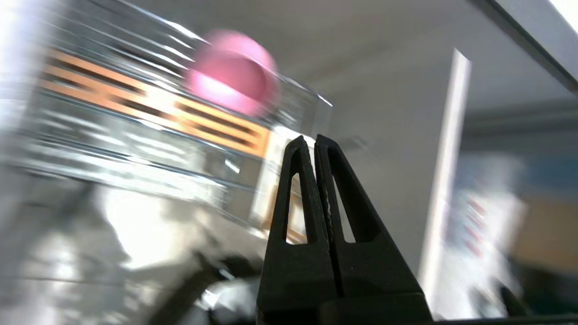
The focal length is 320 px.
What depth does the camera see pixel (188, 99) at in centimetres? -> 46.8
Estimate how far pixel (237, 106) lies from pixel (165, 22) in the physical scene. Use centimetres. -> 16.7
Who's farther from the camera here, pixel (505, 130) or pixel (149, 57)? -> pixel (505, 130)
Distance of pixel (27, 99) from the lens in centimetres? -> 38.6
How far is pixel (149, 121) located from pixel (149, 57) in centimetres? -> 9.7
Distance, pixel (188, 99) to pixel (505, 130) in centimetres? -> 62.9
So how far away from us is pixel (149, 121) in this picture in centimetres? -> 44.4
What's the distance to pixel (237, 106) from the camera position in centimetres? -> 49.7
